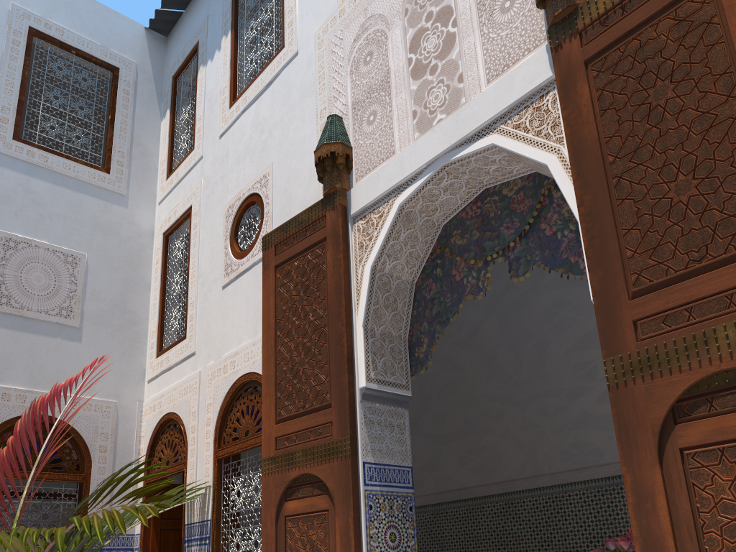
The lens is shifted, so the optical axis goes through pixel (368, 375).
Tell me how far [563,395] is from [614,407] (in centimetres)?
294

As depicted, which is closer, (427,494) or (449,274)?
(449,274)

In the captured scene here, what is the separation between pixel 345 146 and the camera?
287cm

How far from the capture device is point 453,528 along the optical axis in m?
5.06

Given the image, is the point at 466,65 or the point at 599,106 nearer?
the point at 599,106

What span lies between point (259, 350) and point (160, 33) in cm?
366

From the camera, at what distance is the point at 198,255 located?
405 cm

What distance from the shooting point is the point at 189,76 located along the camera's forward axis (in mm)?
4802

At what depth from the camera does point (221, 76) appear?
4234 mm

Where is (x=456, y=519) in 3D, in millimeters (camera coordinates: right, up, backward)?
(707, -1154, -5052)

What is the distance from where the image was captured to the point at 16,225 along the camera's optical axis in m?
4.10

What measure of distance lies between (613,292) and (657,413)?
0.35m

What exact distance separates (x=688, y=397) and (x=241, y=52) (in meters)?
3.73

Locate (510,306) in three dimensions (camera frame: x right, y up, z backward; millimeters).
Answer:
(1129, 545, -4982)

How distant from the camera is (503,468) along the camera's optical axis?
478 centimetres

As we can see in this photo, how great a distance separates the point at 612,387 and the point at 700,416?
23 cm

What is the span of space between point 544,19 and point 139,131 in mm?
3703

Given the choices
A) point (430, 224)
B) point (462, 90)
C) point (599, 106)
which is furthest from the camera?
point (430, 224)

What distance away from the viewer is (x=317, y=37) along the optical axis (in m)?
3.32

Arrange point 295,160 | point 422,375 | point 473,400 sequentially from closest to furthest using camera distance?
point 295,160 → point 473,400 → point 422,375

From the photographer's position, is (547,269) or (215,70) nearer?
(215,70)

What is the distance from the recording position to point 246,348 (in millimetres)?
3350

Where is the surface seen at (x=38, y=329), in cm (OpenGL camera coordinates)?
(-210, 29, -402)
